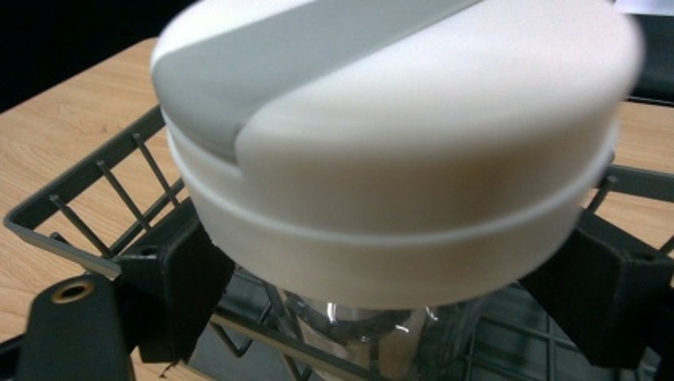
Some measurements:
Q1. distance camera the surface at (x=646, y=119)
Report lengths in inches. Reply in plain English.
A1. Roughly 11.5 in.

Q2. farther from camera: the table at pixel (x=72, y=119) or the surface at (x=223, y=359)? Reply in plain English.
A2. That would be the table at pixel (x=72, y=119).

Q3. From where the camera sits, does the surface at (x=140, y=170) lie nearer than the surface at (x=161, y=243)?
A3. No.

